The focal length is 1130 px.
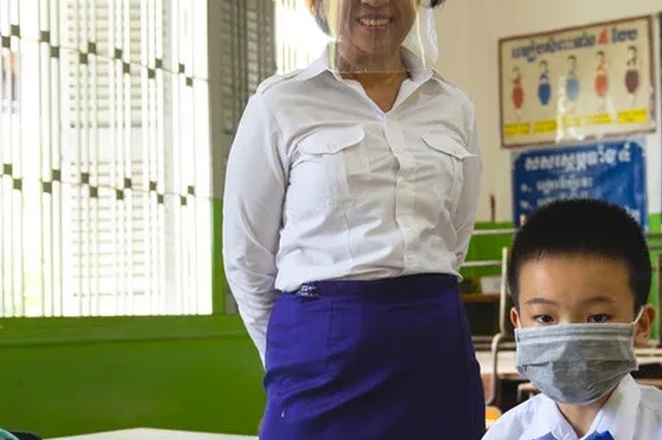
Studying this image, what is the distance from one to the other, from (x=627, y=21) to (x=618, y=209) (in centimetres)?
532

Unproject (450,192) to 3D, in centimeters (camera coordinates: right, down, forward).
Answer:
(23, -5, 212)

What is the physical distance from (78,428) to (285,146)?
2639mm

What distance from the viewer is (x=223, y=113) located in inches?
206

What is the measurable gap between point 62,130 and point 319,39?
8.49ft

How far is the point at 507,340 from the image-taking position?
19.4 feet

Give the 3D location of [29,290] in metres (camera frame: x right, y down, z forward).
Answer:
(-1.15, 0.27, 4.36)

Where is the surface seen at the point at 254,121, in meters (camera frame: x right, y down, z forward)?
(-0.14, -0.18, 2.08)

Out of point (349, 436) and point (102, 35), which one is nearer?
point (349, 436)

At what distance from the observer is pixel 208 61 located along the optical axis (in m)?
5.18

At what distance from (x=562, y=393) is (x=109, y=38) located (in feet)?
11.8

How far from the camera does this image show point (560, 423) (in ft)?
5.12

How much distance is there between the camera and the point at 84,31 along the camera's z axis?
4662 mm

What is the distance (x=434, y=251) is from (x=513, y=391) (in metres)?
4.00

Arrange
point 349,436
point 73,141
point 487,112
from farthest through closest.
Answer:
1. point 487,112
2. point 73,141
3. point 349,436

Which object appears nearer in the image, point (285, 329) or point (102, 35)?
point (285, 329)

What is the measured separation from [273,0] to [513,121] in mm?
2113

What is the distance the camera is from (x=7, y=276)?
14.1ft

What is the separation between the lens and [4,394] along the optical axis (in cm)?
412

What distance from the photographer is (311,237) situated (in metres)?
2.03

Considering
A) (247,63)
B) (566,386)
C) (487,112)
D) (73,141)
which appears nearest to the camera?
(566,386)

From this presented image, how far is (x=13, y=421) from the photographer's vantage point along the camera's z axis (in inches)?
163

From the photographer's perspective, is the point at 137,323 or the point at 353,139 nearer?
the point at 353,139
